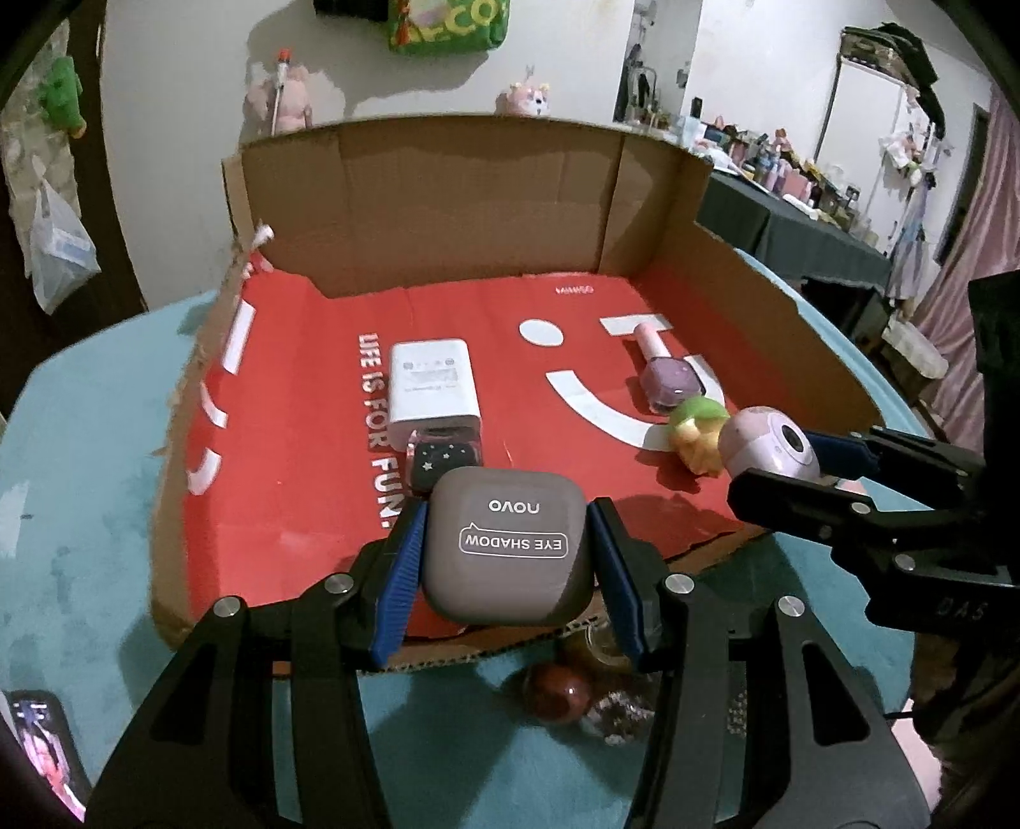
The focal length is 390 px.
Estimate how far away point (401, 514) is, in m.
0.104
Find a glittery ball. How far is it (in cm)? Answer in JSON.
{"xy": [616, 715], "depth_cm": 10.3}
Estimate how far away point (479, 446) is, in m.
0.181
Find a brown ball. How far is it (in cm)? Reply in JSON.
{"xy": [558, 692], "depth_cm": 11.0}
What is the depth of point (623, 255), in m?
0.331
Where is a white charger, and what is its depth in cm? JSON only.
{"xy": [434, 383], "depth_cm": 19.3}
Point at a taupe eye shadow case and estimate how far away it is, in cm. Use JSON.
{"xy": [507, 552], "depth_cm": 10.0}
